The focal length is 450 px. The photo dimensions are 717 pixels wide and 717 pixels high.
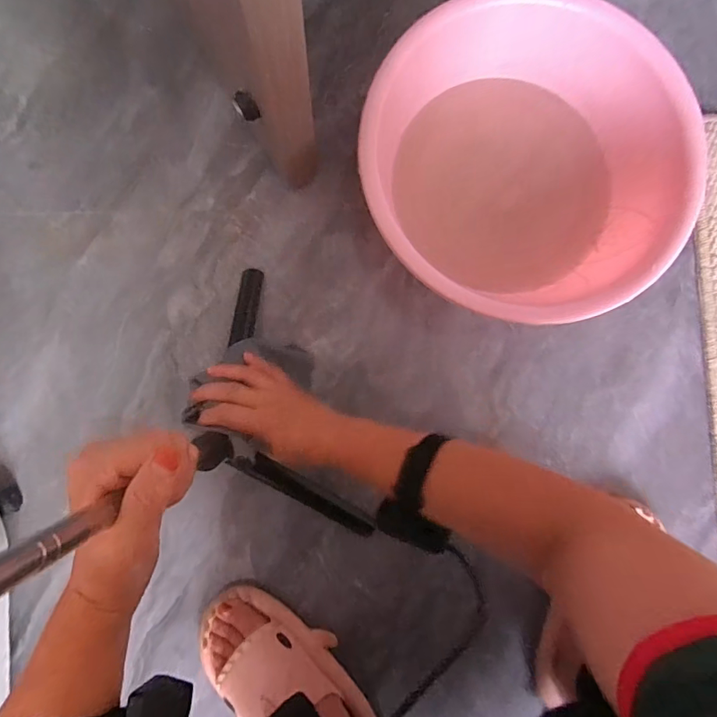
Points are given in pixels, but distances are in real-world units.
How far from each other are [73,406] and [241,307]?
0.799 feet

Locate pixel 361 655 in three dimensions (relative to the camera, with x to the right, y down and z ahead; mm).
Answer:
(3, 361, 564)

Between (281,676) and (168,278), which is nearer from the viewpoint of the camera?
(281,676)

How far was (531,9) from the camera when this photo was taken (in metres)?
0.497

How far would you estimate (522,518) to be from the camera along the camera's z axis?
34.0 cm

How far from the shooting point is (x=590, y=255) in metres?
0.572

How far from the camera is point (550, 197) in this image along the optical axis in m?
0.603

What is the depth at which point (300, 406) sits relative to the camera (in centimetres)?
46.2

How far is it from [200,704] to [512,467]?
0.489m

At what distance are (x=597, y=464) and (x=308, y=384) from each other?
0.381 m

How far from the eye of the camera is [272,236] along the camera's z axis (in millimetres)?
577

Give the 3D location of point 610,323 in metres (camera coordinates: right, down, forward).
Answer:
(0.332, -0.047, 0.602)

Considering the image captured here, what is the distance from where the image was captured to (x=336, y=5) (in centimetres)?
59.5

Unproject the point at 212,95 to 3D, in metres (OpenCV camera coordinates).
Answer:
(-0.192, -0.344, 0.571)

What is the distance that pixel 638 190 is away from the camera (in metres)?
0.540

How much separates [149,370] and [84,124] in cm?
33.8

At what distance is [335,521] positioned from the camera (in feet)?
1.829

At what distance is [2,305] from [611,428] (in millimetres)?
787

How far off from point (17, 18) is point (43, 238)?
1.045ft

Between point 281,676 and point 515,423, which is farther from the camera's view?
point 515,423
